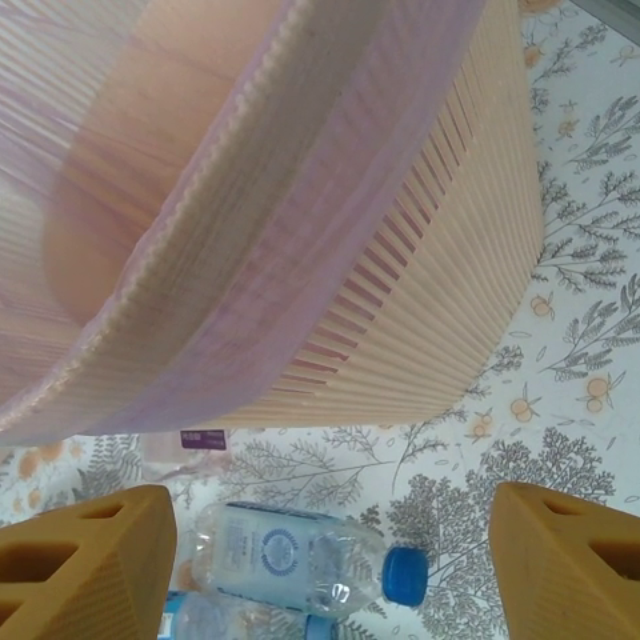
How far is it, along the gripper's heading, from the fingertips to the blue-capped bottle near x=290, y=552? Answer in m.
0.163 m
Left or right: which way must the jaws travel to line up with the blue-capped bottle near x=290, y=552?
left
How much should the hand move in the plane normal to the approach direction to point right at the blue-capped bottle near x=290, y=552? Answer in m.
left: 0.026 m / down: 0.207 m
